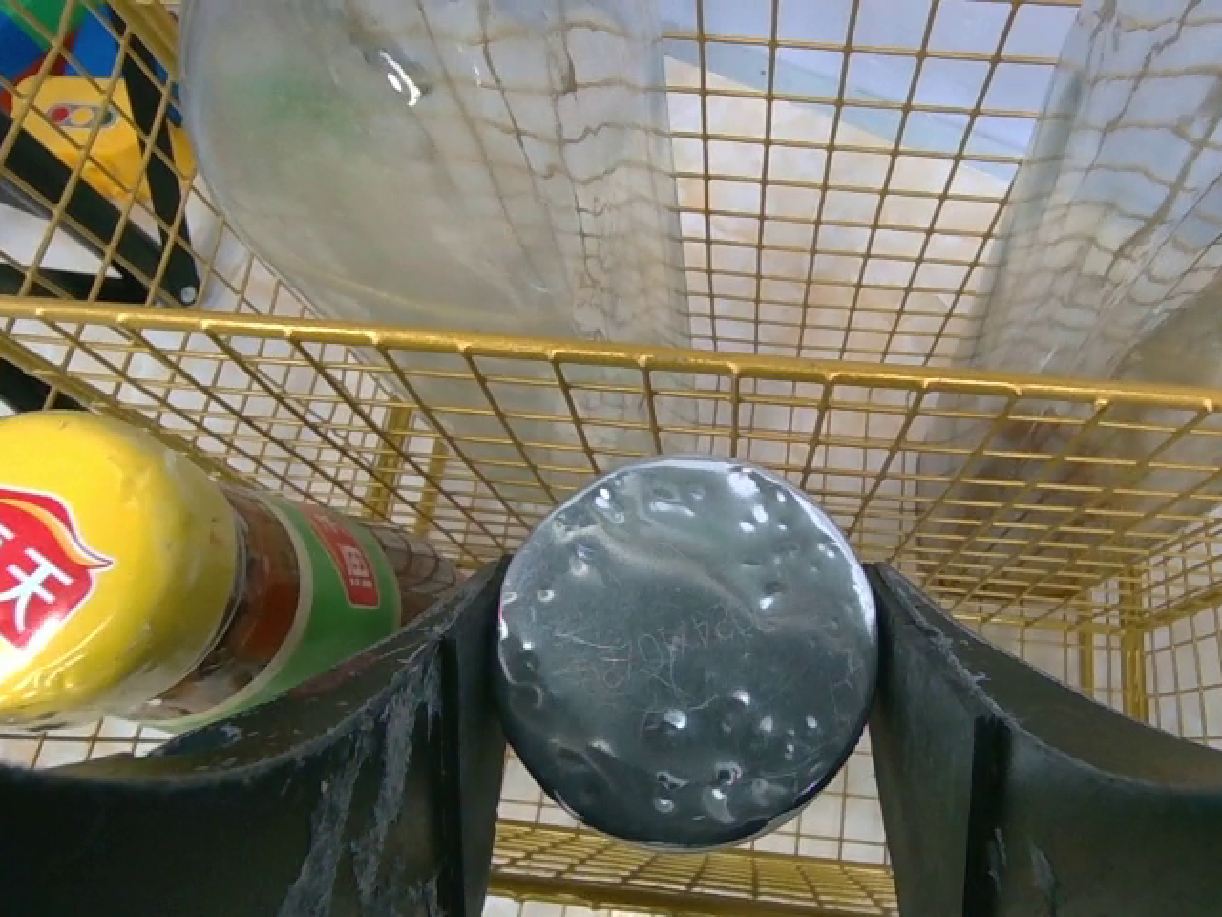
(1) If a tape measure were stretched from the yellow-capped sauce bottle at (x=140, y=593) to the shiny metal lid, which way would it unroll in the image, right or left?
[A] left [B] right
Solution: [B] right
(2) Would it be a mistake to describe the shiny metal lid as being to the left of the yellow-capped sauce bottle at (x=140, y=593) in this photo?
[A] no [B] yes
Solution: [B] yes
